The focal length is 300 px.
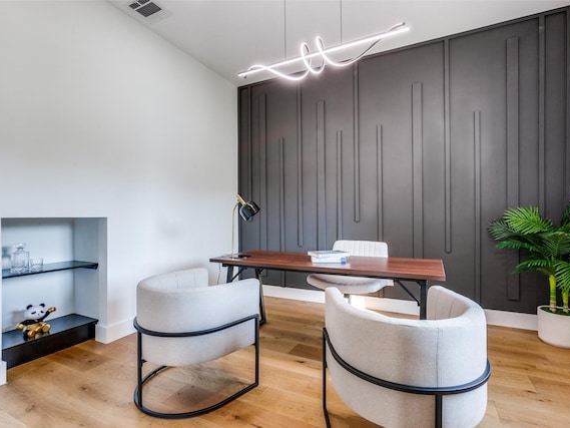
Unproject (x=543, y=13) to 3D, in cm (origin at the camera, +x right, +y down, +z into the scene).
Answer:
(230, -178, 259)

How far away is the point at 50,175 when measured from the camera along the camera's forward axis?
7.45ft

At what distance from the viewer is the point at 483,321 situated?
3.45 ft

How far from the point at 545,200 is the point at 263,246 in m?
3.02

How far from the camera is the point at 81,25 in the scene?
2449 millimetres

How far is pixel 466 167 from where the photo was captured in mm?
2890

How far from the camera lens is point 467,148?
9.48 ft

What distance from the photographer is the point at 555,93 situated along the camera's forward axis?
8.43ft

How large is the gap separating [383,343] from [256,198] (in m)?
3.19

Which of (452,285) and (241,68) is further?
(241,68)

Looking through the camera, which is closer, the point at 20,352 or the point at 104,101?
the point at 20,352

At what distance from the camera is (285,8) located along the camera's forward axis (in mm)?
2652

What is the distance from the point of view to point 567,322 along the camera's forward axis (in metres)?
2.27

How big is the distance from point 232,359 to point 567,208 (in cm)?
291

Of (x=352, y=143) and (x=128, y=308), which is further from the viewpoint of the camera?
(x=352, y=143)

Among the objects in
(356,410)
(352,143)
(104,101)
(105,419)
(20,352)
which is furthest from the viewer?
(352,143)

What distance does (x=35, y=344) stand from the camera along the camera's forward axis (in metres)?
2.26

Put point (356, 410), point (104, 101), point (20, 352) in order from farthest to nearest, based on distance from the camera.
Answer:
point (104, 101) > point (20, 352) > point (356, 410)

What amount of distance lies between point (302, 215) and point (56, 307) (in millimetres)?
2576

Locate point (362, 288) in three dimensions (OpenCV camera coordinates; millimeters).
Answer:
(641, 613, 2463)

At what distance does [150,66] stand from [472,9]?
3.02m

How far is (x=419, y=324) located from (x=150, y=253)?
268 cm

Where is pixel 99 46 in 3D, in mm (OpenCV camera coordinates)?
(-1543, -1397, 2565)
